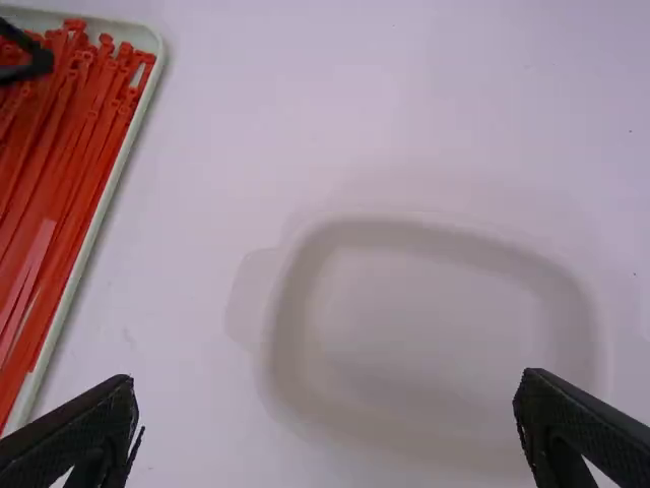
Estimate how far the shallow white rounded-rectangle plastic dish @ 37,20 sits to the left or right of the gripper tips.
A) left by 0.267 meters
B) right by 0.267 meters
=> A)
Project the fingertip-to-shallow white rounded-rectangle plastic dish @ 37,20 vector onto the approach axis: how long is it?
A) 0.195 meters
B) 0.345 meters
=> B)
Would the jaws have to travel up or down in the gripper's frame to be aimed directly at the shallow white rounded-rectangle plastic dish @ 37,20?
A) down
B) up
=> B)
